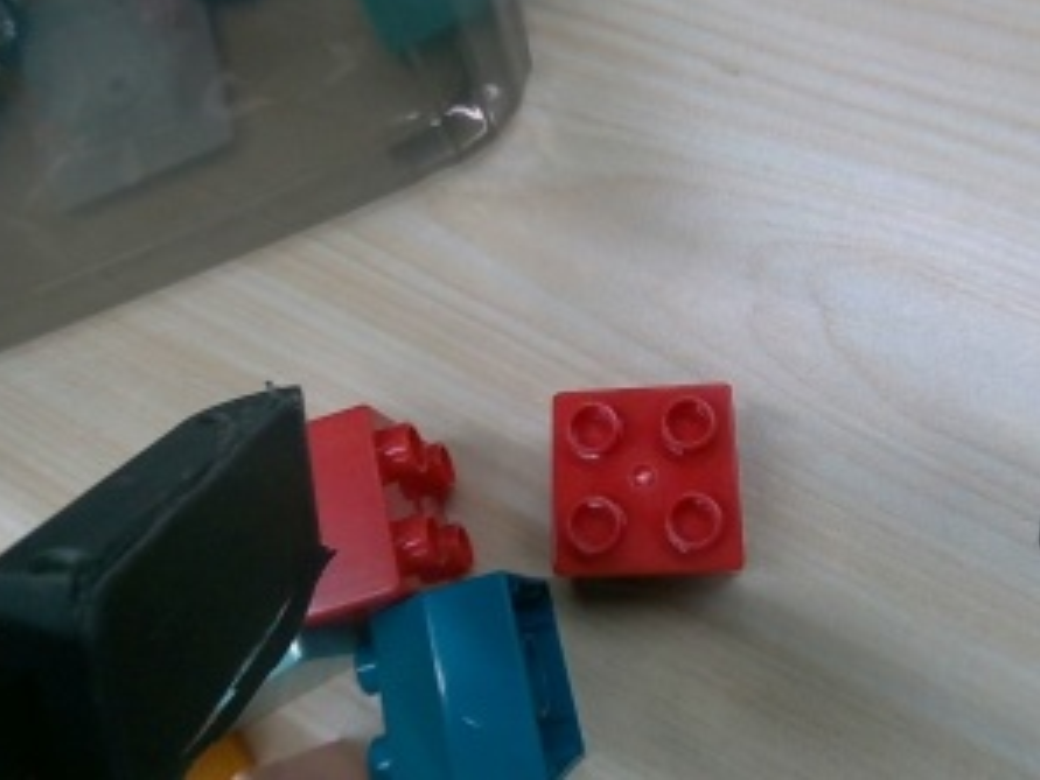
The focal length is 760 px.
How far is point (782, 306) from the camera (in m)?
0.156
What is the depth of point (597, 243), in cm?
16.6
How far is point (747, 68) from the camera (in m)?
0.175
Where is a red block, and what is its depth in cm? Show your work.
Position in the image: (646, 505)
Opposite edges: (640, 388), (650, 577)
Span in the image = sqrt((650 - 640)^2 + (577 - 388)^2) = 189 px
True span ≈ 3.2 cm
Depth = focal length * true span / span in the image = 760 * 3.2 / 189 = 12.9 cm
